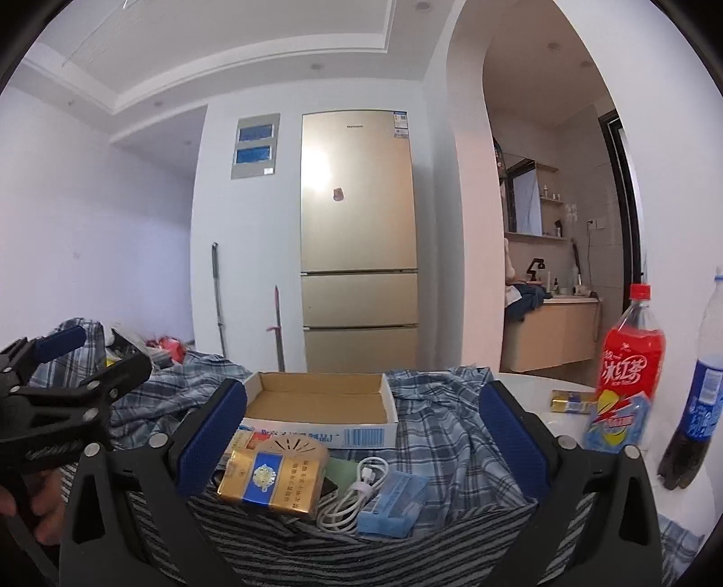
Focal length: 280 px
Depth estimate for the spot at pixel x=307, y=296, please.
1.23 m.

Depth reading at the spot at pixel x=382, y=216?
1.21 m.

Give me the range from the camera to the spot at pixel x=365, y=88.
1.66 m.

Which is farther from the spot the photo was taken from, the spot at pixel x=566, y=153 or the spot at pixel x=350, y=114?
The spot at pixel x=566, y=153.

